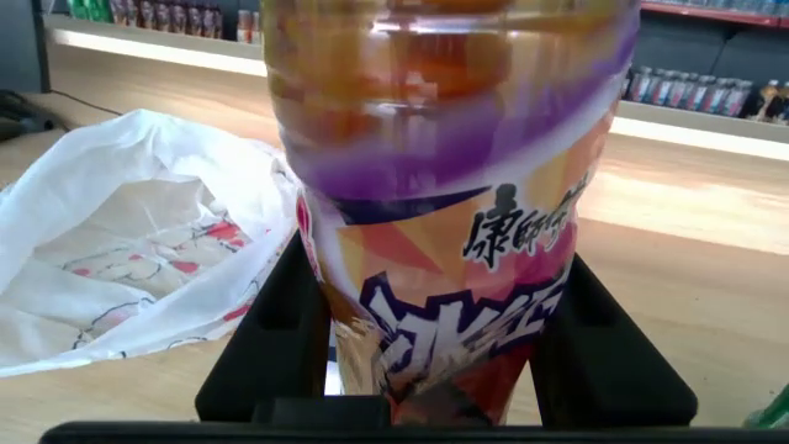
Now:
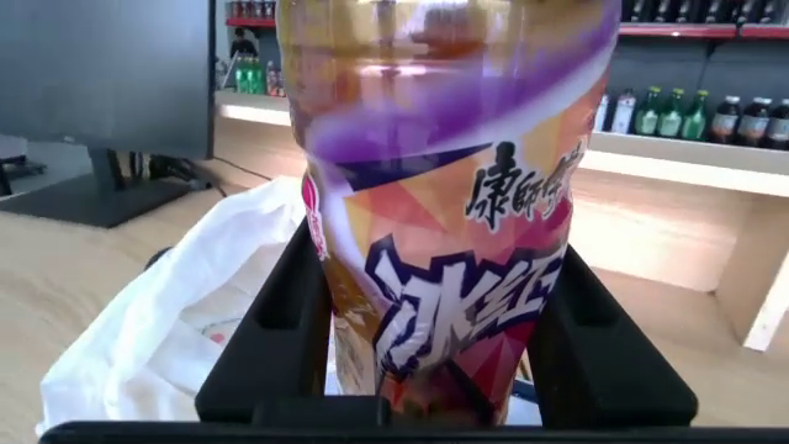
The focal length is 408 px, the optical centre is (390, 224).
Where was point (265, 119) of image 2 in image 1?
[119, 49]
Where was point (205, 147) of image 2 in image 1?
[38, 80]
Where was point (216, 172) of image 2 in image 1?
[57, 108]
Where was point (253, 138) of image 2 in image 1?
[101, 72]
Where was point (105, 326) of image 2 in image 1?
out of view
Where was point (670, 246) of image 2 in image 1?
hidden
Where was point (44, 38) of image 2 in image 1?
out of view
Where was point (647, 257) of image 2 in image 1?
hidden
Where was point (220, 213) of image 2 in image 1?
[66, 149]
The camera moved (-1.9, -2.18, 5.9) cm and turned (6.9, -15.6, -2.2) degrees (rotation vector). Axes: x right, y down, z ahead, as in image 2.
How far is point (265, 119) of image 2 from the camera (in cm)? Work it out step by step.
In image 1: (119, 49)
Lens distortion: small
Corrected for the turn = (119, 49) rotated by (-6.9, 15.6, 2.2) degrees = (269, 115)
Disparity in x = 269 − 265 = 4 px, too small to triangulate
Depth ≈ 57.8 cm
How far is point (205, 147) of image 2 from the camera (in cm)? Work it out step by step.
In image 1: (38, 80)
Lens distortion: small
Corrected for the turn = (38, 80) rotated by (-6.9, 15.6, 2.2) degrees = (209, 143)
Disparity in x = 209 − 205 = 4 px, too small to triangulate
Depth ≈ 59.2 cm
